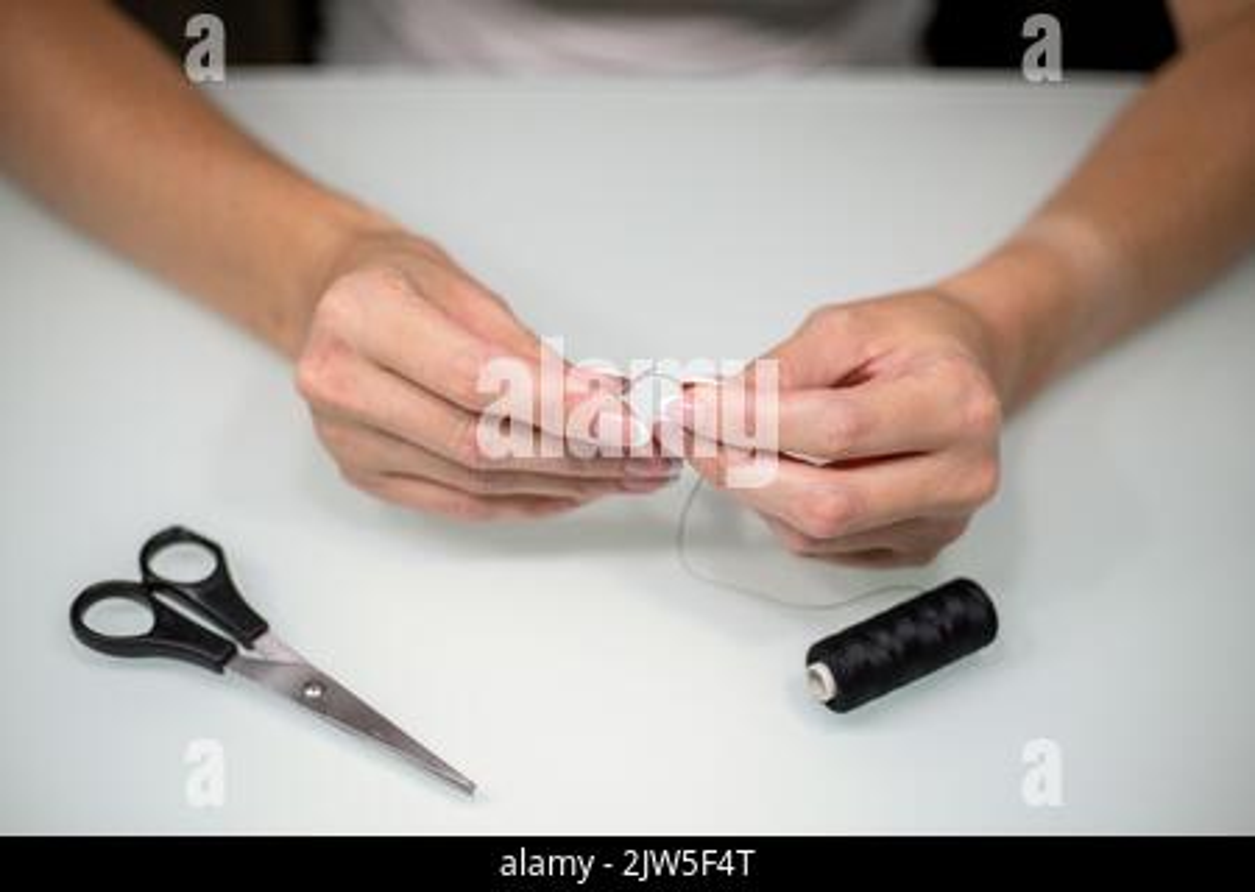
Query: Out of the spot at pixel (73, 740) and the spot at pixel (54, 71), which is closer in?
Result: Looks like the spot at pixel (73, 740).
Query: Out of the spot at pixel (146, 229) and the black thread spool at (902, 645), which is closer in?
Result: Looks like the black thread spool at (902, 645).
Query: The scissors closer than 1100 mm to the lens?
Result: Yep
